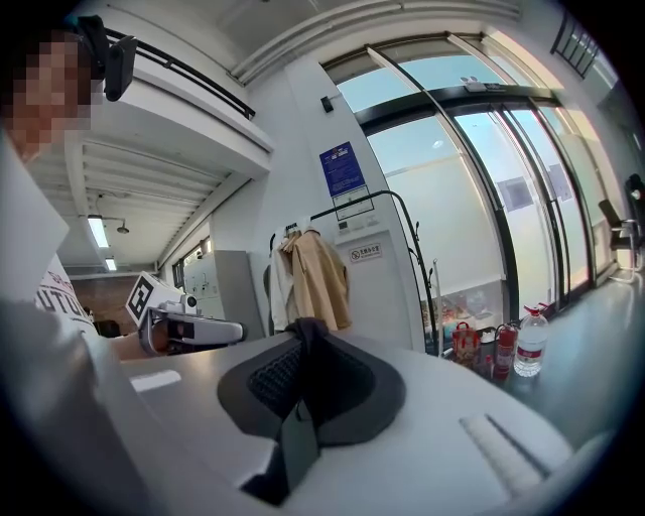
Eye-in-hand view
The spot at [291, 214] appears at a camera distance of 1.44 m.
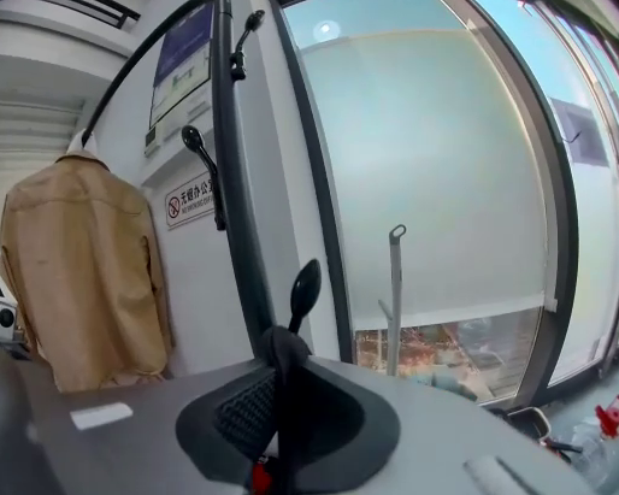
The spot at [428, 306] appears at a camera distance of 0.61 m.
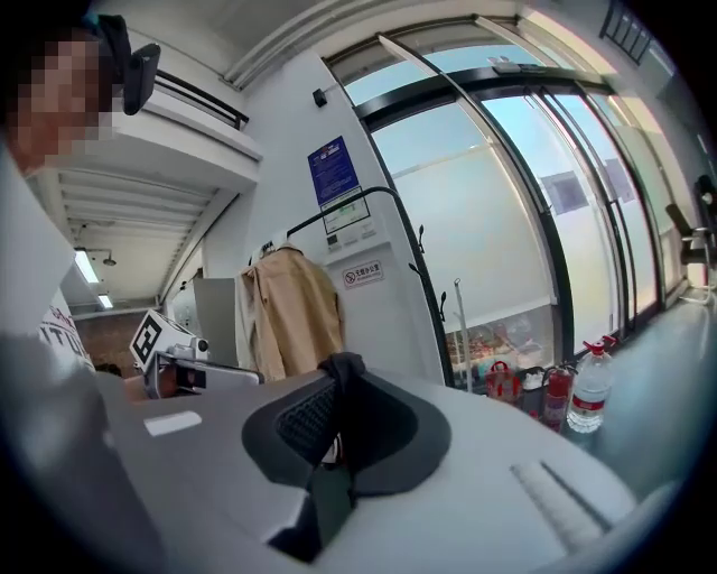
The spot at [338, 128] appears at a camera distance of 0.99 m.
